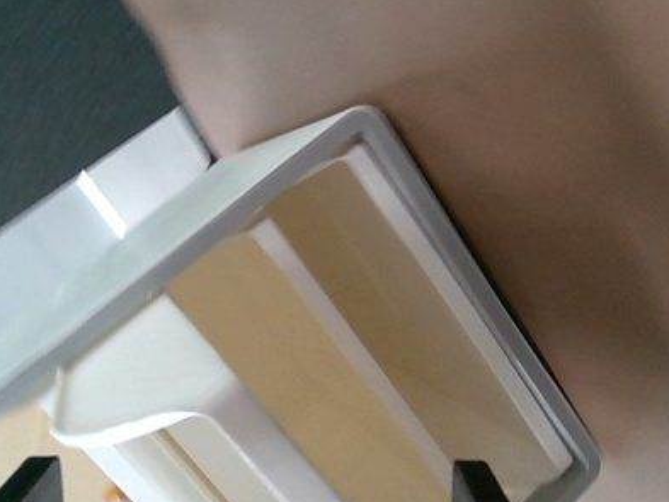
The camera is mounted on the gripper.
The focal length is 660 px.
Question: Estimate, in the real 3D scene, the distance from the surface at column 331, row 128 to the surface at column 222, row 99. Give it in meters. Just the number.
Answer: 0.296

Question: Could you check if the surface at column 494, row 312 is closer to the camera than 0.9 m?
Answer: Yes.

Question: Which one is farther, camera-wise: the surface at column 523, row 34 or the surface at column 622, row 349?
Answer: surface at column 622, row 349

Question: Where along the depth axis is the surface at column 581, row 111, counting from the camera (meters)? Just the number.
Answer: 0.235

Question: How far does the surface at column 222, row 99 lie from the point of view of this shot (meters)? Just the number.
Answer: 0.612

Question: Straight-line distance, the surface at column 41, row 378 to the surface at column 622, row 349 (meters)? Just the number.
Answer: 0.275

